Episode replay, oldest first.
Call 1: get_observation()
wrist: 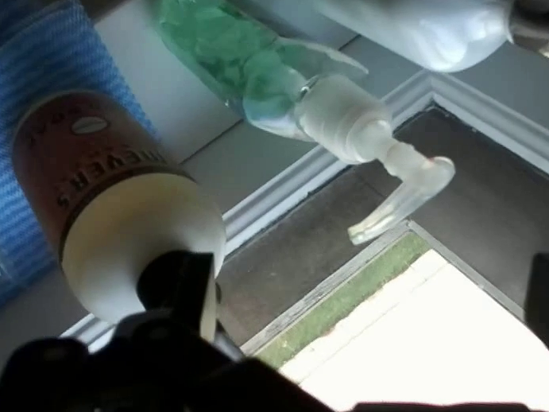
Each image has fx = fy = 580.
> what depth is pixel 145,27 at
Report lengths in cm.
about 29.9 centimeters
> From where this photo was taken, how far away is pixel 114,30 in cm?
about 29.2 centimeters
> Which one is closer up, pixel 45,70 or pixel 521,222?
pixel 45,70
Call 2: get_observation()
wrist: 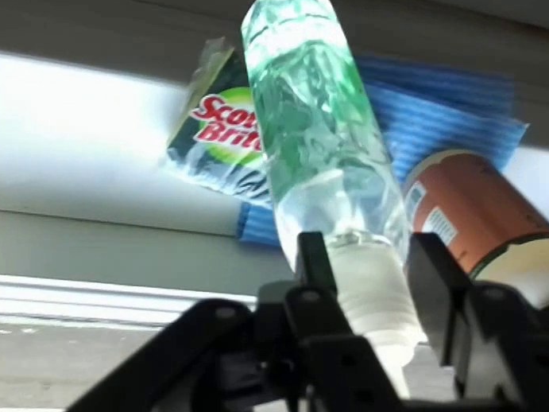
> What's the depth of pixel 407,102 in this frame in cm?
about 34.9 centimeters
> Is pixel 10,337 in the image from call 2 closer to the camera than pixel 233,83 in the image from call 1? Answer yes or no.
no
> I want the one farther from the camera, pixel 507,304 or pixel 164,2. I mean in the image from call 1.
pixel 507,304
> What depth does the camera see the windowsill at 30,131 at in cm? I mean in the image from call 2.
about 32.7 centimeters
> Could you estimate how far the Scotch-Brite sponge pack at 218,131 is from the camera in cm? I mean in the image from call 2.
about 31.3 centimeters
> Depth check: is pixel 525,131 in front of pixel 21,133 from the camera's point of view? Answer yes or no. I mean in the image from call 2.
no
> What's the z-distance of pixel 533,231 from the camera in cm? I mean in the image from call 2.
about 30.3 centimeters
